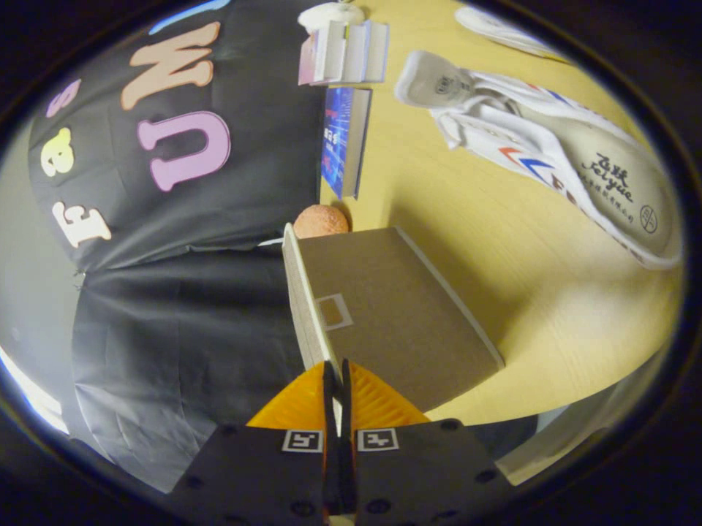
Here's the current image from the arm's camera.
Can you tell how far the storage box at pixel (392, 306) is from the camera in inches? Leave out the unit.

8.6

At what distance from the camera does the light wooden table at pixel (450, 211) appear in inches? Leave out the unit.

9.7

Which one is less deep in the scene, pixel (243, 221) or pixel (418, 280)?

pixel (418, 280)

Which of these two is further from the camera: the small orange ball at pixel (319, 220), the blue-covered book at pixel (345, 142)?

small orange ball

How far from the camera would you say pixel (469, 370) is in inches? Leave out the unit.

6.7

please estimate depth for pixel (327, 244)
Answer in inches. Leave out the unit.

11.1

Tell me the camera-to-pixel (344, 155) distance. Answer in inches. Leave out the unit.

16.4

